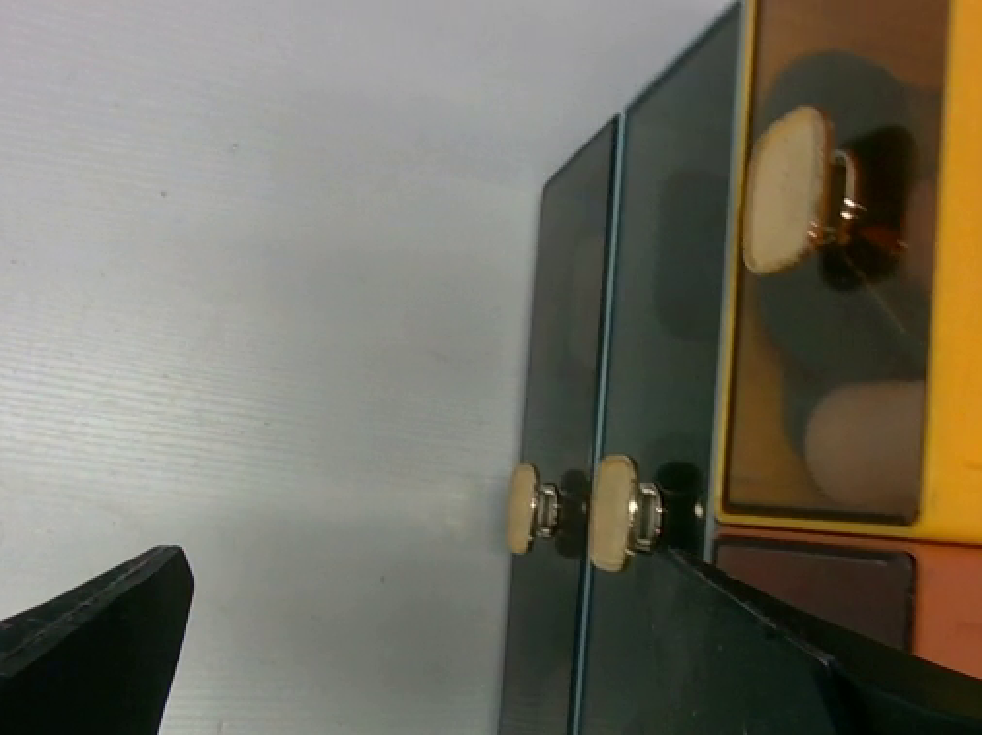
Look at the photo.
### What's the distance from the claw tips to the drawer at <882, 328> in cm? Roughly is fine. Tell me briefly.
12 centimeters.

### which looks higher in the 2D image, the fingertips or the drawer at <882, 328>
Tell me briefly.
In the 2D image, the drawer at <882, 328> appears higher than the fingertips.

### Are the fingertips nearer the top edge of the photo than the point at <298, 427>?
No.

